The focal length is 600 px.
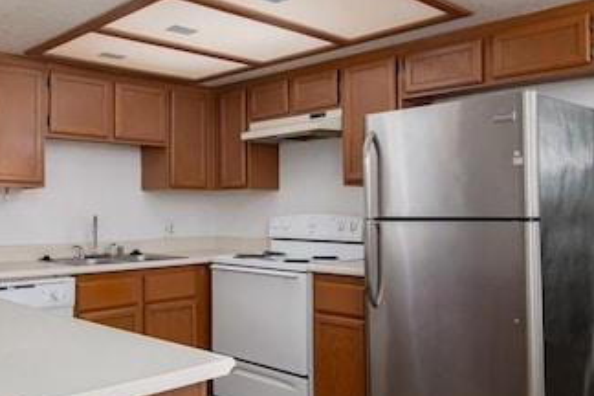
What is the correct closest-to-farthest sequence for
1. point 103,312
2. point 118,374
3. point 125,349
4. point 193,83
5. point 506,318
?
point 118,374 < point 125,349 < point 506,318 < point 103,312 < point 193,83

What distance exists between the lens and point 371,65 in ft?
11.6

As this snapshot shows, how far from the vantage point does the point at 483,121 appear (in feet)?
8.52

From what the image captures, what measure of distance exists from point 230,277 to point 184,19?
1671 millimetres

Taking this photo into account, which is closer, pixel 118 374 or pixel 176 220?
pixel 118 374

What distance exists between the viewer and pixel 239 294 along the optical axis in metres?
3.69

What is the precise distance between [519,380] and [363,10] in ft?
5.46

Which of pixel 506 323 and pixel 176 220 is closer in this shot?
pixel 506 323

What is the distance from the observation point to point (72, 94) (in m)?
3.53

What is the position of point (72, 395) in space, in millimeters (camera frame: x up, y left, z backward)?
(-321, 365, -927)

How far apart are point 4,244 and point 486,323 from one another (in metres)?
2.68

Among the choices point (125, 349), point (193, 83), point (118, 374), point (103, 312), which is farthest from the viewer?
point (193, 83)

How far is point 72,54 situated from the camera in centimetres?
328

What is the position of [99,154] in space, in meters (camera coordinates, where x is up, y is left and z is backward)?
(0.30, 1.38, -4.00)

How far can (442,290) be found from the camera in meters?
2.69

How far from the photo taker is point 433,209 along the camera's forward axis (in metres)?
2.72

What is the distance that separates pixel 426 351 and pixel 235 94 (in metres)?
2.32

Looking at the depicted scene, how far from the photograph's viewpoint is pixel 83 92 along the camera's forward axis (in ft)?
11.8

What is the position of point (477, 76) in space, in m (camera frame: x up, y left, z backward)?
(0.59, -0.85, -3.11)

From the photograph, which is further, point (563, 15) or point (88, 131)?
point (88, 131)

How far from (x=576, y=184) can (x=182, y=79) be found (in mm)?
2437

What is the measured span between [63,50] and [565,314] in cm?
276

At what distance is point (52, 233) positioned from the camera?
370 centimetres
